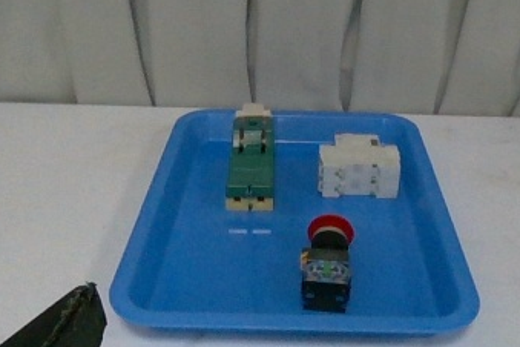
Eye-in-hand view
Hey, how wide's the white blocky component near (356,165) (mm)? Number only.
75
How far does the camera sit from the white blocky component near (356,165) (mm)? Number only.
576
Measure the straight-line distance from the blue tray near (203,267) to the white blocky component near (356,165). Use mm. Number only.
174
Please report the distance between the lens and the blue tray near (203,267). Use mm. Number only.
502
